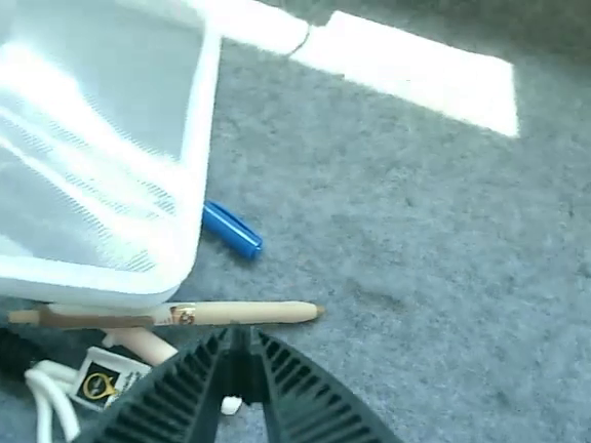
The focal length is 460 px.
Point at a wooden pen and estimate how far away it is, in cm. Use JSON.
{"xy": [182, 315], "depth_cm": 21.5}
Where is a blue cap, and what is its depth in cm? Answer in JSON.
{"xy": [233, 229], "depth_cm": 24.2}
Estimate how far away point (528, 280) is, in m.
0.276
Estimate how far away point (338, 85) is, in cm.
30.9
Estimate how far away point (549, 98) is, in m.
0.340
